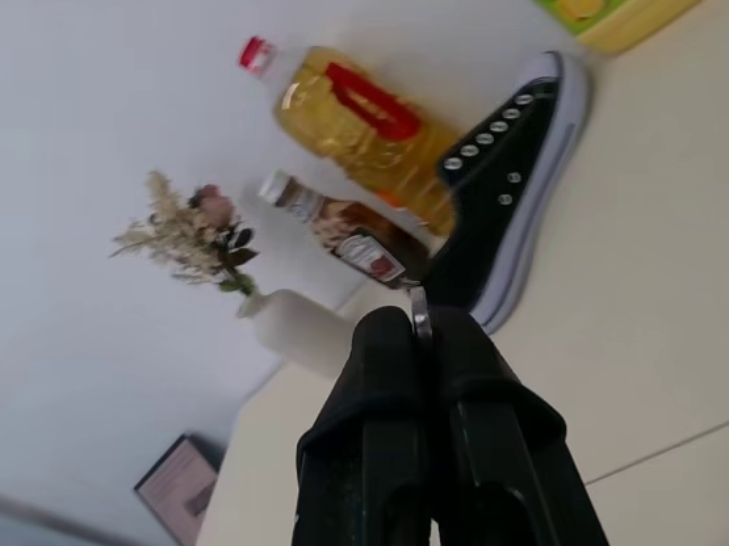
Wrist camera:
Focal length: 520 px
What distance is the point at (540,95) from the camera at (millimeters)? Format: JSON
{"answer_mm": 428}
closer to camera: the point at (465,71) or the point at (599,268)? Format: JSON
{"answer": "point at (599,268)"}
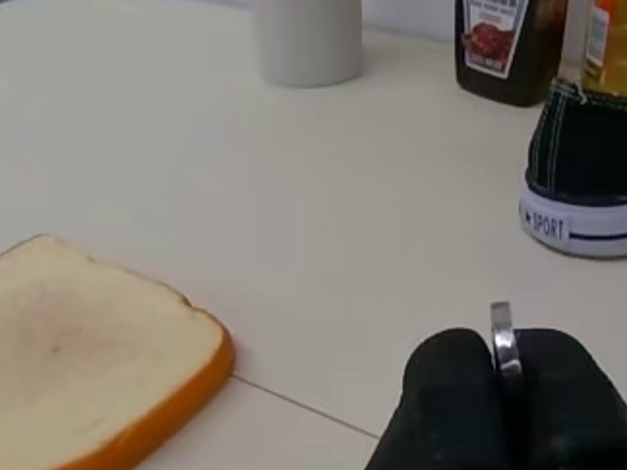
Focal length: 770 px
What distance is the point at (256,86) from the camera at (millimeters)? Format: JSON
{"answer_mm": 549}
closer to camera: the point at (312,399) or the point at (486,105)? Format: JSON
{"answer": "point at (312,399)"}
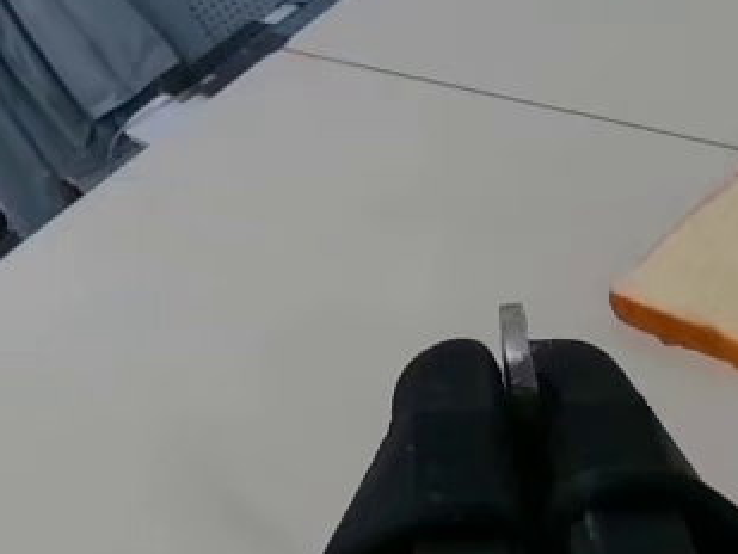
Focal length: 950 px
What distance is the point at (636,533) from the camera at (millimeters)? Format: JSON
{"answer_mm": 64}
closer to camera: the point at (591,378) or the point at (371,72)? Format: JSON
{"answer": "point at (591,378)"}
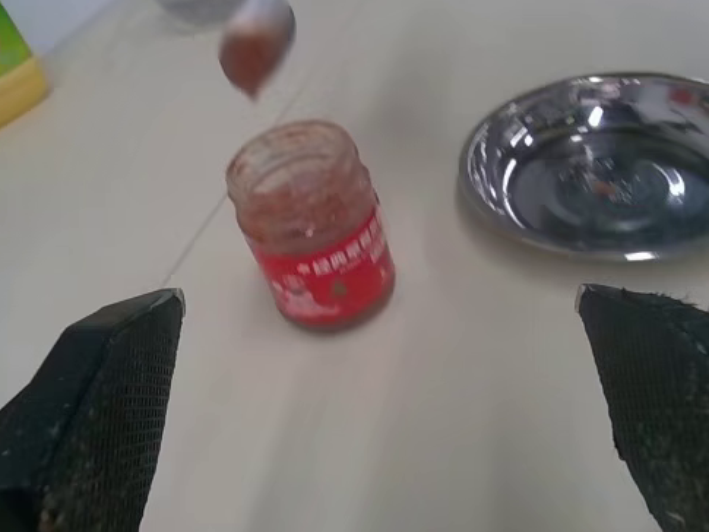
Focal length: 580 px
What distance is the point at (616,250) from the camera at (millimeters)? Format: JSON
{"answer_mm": 236}
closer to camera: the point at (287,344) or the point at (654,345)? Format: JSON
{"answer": "point at (654,345)"}
